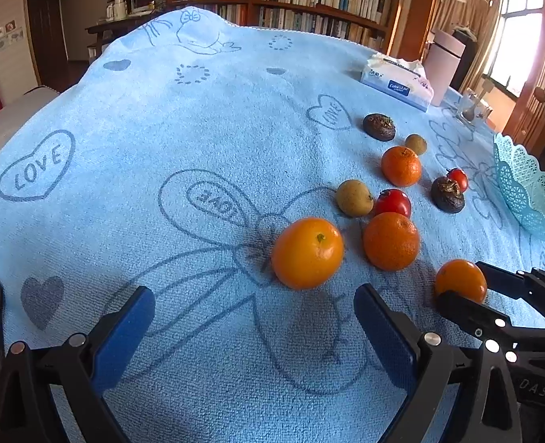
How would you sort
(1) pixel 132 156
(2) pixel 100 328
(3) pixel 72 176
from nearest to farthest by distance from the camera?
(2) pixel 100 328
(3) pixel 72 176
(1) pixel 132 156

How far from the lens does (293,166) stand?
0.20m

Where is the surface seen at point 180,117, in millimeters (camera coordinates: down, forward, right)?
(-104, 218, -90)

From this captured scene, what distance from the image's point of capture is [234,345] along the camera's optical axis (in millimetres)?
111

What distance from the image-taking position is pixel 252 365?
0.347 feet

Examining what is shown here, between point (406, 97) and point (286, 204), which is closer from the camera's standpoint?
point (286, 204)

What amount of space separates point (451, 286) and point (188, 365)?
0.524 ft

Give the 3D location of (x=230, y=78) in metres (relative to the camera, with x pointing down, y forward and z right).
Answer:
(-0.189, 0.285, -0.052)

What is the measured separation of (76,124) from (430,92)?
480 millimetres

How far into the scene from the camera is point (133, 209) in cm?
14.7

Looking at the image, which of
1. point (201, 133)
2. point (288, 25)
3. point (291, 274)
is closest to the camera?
point (291, 274)

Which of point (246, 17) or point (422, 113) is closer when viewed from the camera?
point (422, 113)

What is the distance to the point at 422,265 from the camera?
15.8cm

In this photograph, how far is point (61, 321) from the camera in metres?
0.09

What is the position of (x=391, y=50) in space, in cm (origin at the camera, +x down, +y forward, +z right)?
(-96.5, 105.2, 70.8)

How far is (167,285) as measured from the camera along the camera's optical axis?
0.406 ft

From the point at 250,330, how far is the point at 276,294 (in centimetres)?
2.5

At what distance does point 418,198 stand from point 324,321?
154mm

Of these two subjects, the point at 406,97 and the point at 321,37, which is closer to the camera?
the point at 406,97

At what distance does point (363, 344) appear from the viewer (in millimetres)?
120

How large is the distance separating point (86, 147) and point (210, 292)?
0.16 meters

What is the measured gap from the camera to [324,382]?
0.343ft

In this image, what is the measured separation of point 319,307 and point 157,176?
5.67 inches
